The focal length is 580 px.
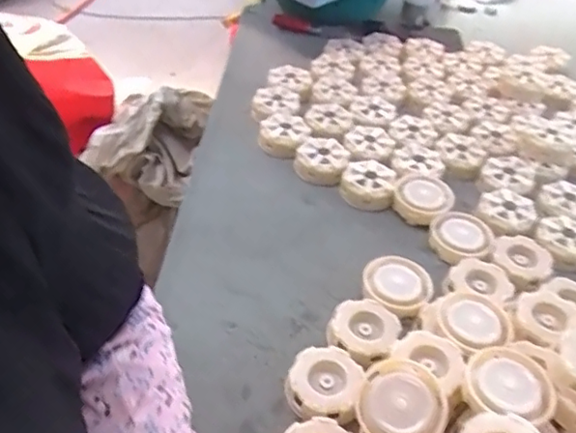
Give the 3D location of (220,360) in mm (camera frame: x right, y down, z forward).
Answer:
(-56, 120, 482)

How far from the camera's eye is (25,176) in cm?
26.8

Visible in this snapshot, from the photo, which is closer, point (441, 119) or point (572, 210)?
point (572, 210)

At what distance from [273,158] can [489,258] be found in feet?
0.891

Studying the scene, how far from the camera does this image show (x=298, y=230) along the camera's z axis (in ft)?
1.991

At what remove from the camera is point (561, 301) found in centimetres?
51.4

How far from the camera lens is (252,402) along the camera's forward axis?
459 mm

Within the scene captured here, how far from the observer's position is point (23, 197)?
0.877 ft

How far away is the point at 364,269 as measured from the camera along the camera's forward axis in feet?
1.793

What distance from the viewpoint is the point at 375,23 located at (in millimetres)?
987

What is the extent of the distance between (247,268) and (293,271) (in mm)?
44

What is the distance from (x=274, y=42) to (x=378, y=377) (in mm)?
620

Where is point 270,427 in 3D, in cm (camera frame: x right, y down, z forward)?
(-1.4, 16.1, 44.2)

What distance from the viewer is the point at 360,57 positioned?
2.778 feet

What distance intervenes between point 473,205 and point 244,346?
30.8 centimetres

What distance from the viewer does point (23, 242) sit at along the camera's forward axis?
27.1 centimetres

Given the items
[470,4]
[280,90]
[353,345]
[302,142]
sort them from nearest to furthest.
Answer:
[353,345]
[302,142]
[280,90]
[470,4]

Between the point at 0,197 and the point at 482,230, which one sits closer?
the point at 0,197

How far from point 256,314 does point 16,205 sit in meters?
0.287

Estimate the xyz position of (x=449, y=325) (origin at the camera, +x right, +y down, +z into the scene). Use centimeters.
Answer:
(13.4, 9.0, 48.0)

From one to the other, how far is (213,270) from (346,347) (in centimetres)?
14.9

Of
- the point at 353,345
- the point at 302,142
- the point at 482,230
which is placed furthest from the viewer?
the point at 302,142
